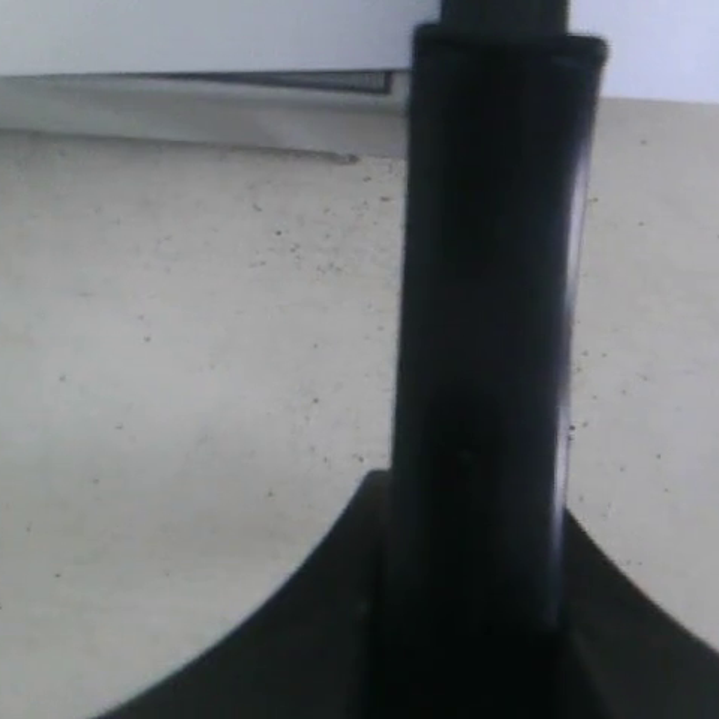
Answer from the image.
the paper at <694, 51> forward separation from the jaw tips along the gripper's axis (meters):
0.018
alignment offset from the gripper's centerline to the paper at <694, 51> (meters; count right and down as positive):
(0.037, -0.072)
